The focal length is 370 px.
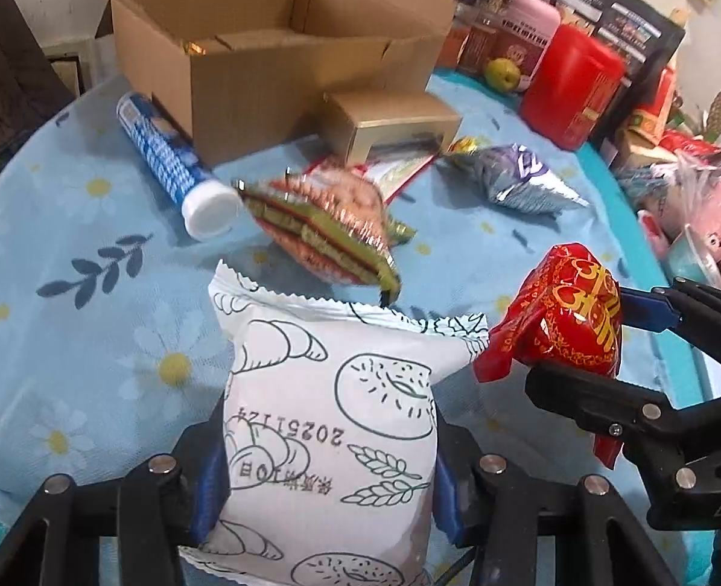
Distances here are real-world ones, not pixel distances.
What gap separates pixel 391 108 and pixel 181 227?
0.518 feet

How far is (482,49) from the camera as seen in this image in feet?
1.406

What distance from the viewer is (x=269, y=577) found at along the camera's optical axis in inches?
2.66

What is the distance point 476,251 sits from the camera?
0.239 meters

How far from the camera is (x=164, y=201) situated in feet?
0.636

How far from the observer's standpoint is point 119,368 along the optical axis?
0.453ft

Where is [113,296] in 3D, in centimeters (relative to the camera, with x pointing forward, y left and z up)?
(15.5, 12.3, -0.2)

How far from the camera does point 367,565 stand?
0.069 m

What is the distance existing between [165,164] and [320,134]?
114 millimetres

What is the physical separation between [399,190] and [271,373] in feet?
0.641

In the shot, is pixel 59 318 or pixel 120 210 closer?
pixel 59 318

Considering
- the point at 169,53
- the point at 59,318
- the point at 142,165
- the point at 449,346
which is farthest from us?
the point at 142,165

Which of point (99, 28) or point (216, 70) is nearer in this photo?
point (216, 70)

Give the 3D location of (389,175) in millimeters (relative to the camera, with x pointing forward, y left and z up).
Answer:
(250, -21, 82)

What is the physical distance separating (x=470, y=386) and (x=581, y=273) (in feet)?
0.268

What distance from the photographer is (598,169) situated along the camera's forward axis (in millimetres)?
404

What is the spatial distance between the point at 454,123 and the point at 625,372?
22.5 cm

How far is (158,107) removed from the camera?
21.3 centimetres

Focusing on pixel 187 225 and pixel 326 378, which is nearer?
pixel 326 378

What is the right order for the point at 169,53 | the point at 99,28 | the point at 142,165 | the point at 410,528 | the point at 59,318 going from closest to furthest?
the point at 410,528
the point at 59,318
the point at 169,53
the point at 142,165
the point at 99,28

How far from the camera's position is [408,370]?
8.8 centimetres

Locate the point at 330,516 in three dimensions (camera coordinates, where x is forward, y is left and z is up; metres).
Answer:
(0.069, 0.005, -0.048)

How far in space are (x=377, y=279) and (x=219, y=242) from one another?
0.095m
